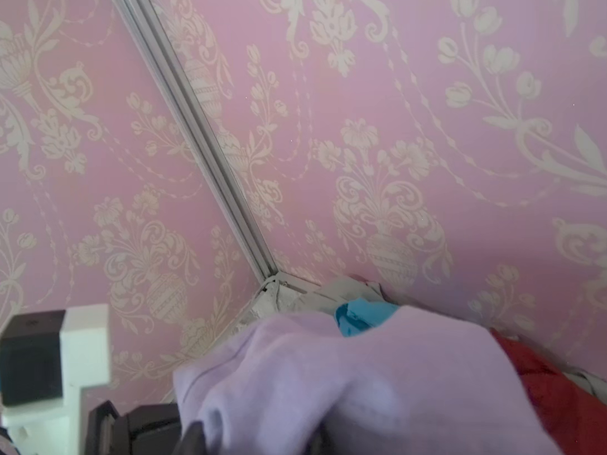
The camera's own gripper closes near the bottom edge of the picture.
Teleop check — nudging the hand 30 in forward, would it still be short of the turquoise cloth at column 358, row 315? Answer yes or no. no
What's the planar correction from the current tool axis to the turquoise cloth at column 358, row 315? right: 5.7 in, down: 9.3 in
